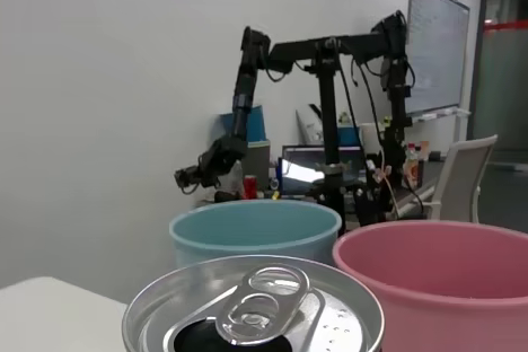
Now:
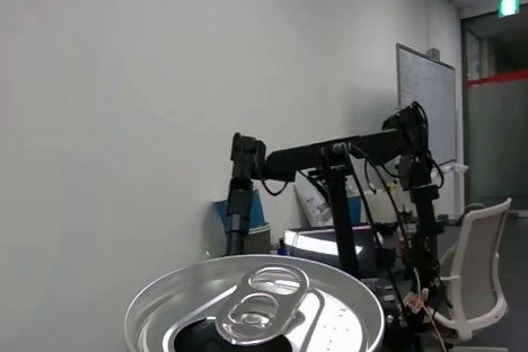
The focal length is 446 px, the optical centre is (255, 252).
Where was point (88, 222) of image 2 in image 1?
[106, 118]
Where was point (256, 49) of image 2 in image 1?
out of view
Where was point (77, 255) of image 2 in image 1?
[95, 147]
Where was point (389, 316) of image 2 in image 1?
[359, 190]
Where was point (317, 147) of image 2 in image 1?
[313, 42]
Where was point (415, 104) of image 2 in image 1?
[398, 12]
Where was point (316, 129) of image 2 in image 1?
hidden
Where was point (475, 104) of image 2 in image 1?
[488, 51]
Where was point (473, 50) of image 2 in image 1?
out of view
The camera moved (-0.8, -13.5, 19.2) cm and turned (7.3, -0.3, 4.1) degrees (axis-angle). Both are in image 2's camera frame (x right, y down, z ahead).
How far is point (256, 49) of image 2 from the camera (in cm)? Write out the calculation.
In image 1: out of view, so can't triangulate
Depth by eye ~ 210.8 cm
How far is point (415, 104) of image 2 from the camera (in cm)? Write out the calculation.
In image 1: (398, 12)
Lens distortion: small
Corrected for the turn = (398, 12) rotated by (-7.3, 0.3, -4.1) degrees = (378, 72)
Parallax in x = 378 - 415 = -37 px
Pixels from centre = 378 - 255 = 123 px
Depth = (focal length * move right - pixels from centre * move ahead) / parallax = (446 * (-0.8) - 123 * 19.2) / (-37) = (-356.8 - 2361.6) / (-37) = -2718.4 / (-37) = 73.5 cm
